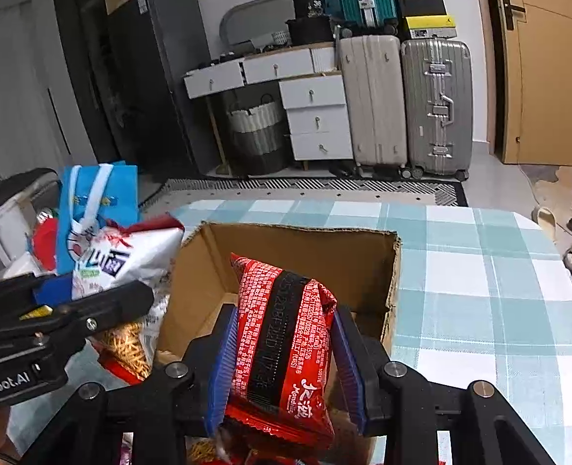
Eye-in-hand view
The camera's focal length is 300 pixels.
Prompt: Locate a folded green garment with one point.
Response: no folded green garment visible

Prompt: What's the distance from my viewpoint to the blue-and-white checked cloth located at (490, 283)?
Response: about 29 cm

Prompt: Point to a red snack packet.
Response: (282, 336)

